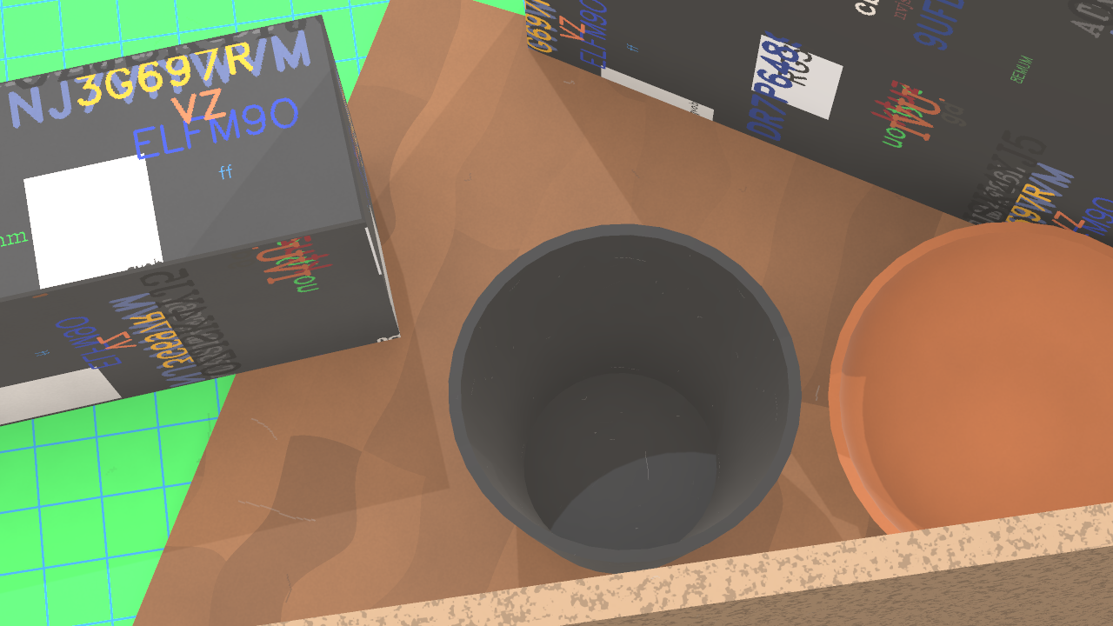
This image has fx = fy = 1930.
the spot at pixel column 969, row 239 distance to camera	53.2 centimeters.
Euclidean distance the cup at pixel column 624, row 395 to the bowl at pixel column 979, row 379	10.0 centimeters.
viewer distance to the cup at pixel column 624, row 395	54.3 centimeters.
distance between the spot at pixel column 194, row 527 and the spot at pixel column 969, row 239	22.9 centimeters.
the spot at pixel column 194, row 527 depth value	53.7 centimeters.
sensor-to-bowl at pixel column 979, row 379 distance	54.3 centimeters.
